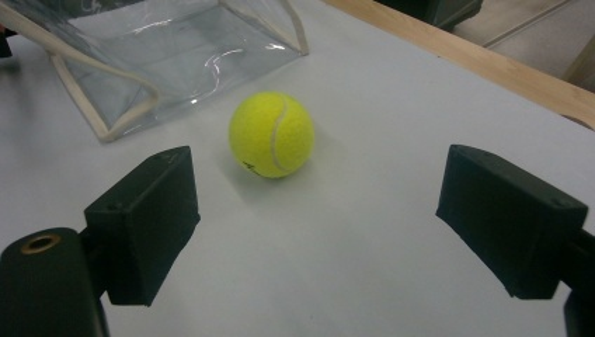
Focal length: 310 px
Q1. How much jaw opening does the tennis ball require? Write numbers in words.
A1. Sixty-four millimetres.

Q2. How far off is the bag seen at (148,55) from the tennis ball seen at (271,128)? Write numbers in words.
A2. Two hundred sixty-eight millimetres.

